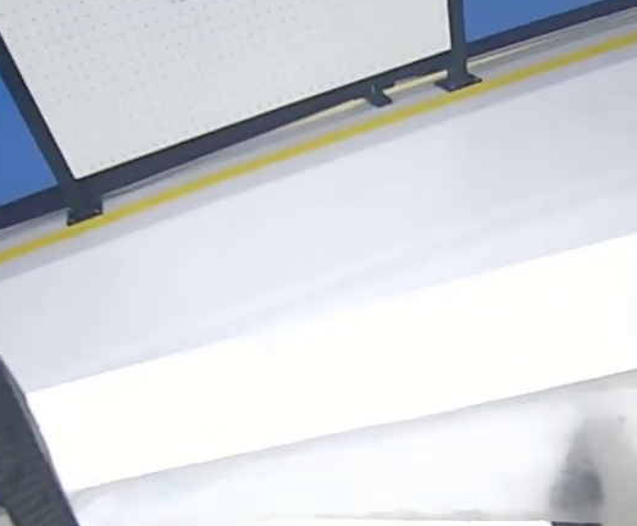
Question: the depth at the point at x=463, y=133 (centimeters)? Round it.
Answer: 193

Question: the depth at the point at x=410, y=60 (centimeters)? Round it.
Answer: 226

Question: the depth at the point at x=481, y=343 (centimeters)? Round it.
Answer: 31

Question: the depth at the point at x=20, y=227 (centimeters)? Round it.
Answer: 215

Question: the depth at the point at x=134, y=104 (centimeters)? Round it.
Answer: 209

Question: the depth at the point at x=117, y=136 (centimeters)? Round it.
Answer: 209

